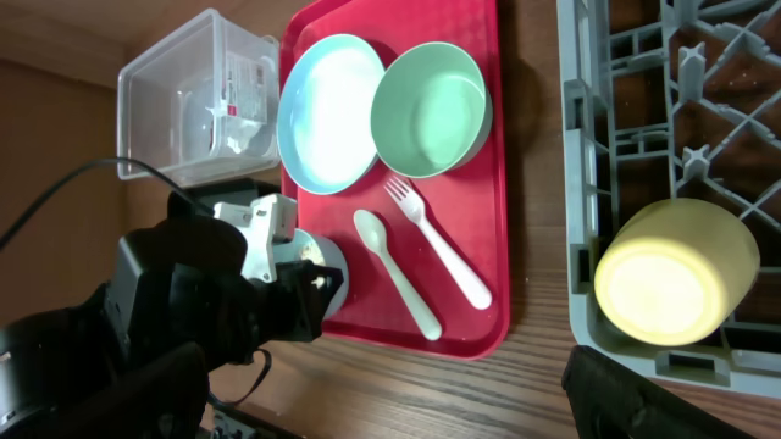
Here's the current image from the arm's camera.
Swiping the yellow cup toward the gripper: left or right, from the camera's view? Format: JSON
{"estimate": "left"}
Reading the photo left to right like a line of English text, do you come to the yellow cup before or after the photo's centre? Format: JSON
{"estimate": "after"}
